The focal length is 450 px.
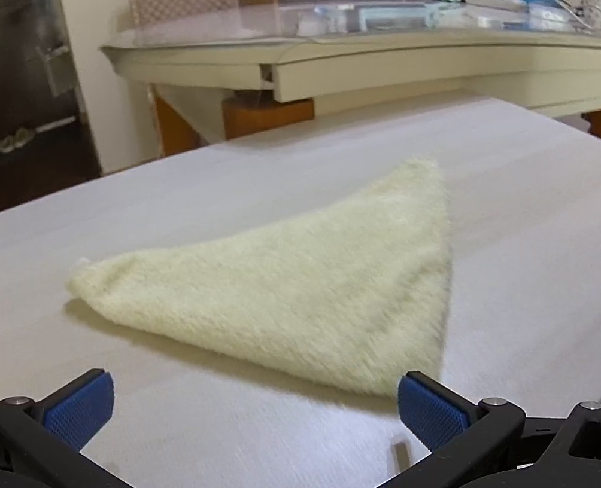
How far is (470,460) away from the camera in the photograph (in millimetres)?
74

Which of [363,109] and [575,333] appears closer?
[575,333]

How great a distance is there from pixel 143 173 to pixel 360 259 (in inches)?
9.95

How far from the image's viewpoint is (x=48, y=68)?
7.760 feet

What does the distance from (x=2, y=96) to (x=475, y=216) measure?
3381 millimetres

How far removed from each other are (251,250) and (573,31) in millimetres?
771

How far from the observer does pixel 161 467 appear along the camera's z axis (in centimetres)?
15.0

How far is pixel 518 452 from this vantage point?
0.086 metres

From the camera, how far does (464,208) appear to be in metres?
0.300

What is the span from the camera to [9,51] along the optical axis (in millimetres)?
2464

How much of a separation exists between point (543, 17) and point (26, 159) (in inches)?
108.12

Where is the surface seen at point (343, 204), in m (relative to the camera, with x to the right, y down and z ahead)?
(0.027, -0.024, 0.278)

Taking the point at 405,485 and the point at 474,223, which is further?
the point at 474,223

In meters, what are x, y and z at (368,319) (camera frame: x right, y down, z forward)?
(0.030, 0.032, 0.191)

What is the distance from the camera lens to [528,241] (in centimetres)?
26.2

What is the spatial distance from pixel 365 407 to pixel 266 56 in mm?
359

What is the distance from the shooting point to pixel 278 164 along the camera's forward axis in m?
0.383

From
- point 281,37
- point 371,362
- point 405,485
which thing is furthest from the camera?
point 281,37

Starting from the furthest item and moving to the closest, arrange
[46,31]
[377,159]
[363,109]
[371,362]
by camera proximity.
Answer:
[46,31], [363,109], [377,159], [371,362]

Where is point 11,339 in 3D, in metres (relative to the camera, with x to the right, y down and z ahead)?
(-0.162, 0.053, 0.211)

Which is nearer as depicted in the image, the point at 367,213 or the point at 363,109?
the point at 367,213

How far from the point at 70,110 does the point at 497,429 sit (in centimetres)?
336.1

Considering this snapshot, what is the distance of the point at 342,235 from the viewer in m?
0.247
